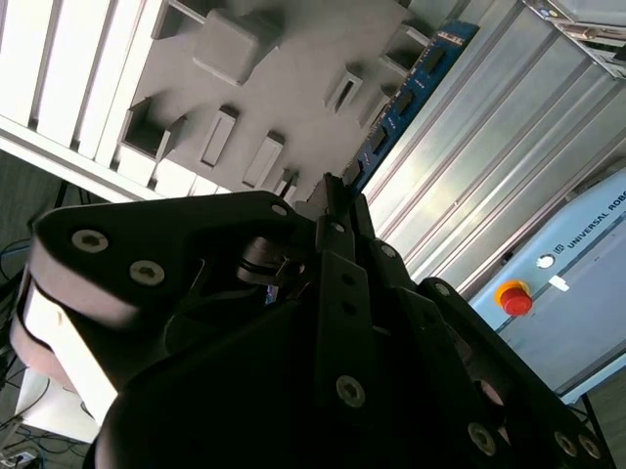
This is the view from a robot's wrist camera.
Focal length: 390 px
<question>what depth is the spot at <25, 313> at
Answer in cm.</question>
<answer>8.1 centimeters</answer>
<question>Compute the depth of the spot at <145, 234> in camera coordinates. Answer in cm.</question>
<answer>8.3 centimeters</answer>
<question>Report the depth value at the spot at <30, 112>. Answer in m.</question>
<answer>0.358 meters</answer>
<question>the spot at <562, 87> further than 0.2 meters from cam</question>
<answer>yes</answer>
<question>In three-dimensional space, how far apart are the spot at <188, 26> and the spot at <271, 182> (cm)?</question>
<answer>14.8 centimeters</answer>
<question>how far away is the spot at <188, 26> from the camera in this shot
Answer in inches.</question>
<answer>12.1 inches</answer>
